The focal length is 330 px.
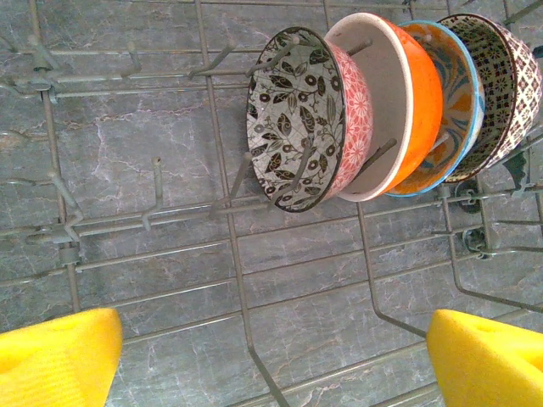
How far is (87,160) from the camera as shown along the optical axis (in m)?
0.252

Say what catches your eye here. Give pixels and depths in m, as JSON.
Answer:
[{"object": "orange-and-blue bowl", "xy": [458, 94], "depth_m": 0.211}, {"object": "orange bowl", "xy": [419, 103], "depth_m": 0.170}, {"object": "leaf-pattern bowl", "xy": [297, 118], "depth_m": 0.269}, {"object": "brown-patterned bowl", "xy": [500, 85], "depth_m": 0.199}]

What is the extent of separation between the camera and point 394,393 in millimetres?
310

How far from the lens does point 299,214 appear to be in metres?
0.297

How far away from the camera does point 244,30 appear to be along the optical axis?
297mm

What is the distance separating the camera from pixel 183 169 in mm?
272

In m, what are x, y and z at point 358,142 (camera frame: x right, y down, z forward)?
(0.046, -0.032, 0.184)

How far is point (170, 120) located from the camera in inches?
10.70

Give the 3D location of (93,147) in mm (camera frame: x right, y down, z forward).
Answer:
(-140, -41, 254)

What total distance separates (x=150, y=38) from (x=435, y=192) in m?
0.303

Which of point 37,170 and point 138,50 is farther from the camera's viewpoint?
point 138,50

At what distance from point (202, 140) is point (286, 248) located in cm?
11.8

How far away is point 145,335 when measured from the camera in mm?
250

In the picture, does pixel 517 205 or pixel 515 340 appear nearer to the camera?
pixel 515 340

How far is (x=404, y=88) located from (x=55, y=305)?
272 mm

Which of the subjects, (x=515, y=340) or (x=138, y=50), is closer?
(x=515, y=340)

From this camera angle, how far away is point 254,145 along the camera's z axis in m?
0.269

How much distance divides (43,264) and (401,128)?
10.18 inches
